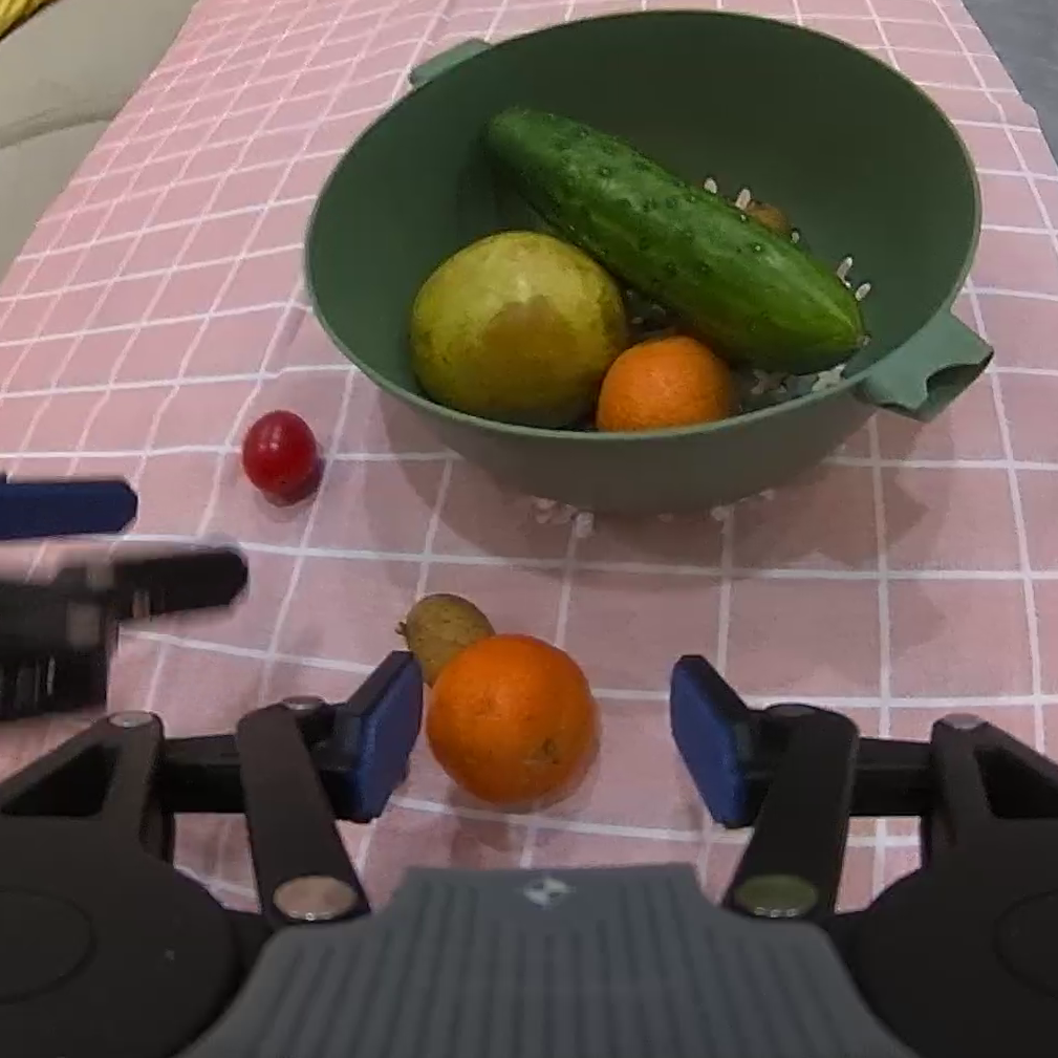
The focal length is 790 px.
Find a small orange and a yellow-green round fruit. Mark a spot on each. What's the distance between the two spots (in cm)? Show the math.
Small orange: at (666, 385), depth ≈ 20.8 cm
Yellow-green round fruit: at (519, 325), depth ≈ 21.6 cm
Difference across the image ≈ 4.4 cm
Depth difference = 21.6 − 20.8 = 0.8 cm
Total distance = √(difference across the image² + depth difference²) = √(4.4² + 0.8²) = 4.5 cm
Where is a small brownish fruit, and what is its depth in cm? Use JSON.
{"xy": [448, 626], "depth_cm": 20.8}
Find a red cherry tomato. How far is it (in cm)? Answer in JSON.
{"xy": [280, 453], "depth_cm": 25.8}
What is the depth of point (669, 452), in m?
0.164
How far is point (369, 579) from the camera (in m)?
0.247
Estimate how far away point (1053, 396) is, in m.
0.231
